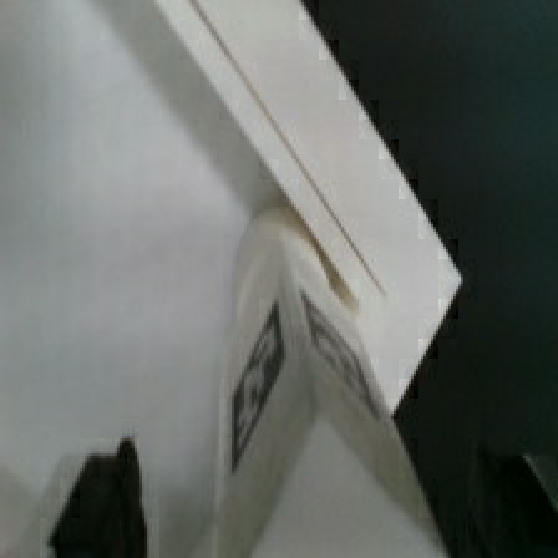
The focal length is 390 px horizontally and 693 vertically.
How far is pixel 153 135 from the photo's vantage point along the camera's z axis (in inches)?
5.75

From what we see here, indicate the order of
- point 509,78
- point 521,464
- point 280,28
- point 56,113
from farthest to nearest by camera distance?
point 509,78
point 56,113
point 280,28
point 521,464

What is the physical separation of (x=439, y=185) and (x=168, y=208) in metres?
0.11

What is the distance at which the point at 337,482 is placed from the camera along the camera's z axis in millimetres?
66

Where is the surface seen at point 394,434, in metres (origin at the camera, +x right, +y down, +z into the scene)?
(0.026, 0.021, 0.092)

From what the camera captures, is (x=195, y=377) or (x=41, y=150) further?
(x=195, y=377)

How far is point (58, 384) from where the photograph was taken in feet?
0.52

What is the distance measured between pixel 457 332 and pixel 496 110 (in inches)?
2.20

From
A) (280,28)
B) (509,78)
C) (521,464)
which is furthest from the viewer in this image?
(509,78)

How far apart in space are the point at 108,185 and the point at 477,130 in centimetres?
14.7

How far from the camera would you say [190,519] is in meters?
0.18

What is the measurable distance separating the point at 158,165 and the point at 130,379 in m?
0.05

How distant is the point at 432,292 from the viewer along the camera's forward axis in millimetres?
142

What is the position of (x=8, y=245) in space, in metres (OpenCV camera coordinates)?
(-0.102, -0.006, 0.146)

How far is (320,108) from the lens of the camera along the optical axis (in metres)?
0.12

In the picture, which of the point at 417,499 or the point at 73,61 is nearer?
the point at 417,499

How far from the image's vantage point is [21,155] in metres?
0.14

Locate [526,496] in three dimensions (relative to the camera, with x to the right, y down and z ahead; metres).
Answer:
(0.045, 0.023, 0.072)

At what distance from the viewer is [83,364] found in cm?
15.8

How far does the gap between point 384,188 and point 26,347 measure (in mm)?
140

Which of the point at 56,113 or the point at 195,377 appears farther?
the point at 195,377

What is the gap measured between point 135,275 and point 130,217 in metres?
0.01

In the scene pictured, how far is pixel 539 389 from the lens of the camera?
7.52 inches
